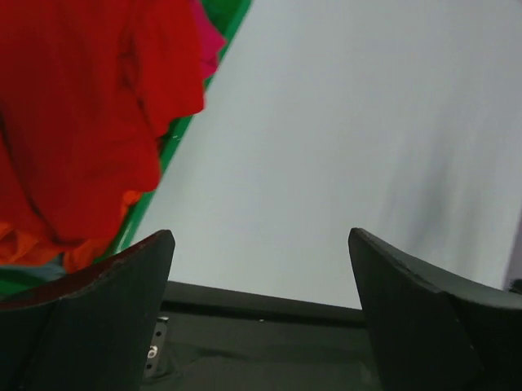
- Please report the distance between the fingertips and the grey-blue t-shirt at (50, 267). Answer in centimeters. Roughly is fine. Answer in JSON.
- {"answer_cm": 24}
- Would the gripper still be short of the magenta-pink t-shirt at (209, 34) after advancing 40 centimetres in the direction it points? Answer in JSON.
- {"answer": false}
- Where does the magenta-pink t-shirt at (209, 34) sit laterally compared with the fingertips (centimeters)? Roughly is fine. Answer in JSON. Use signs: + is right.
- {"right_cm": -4}
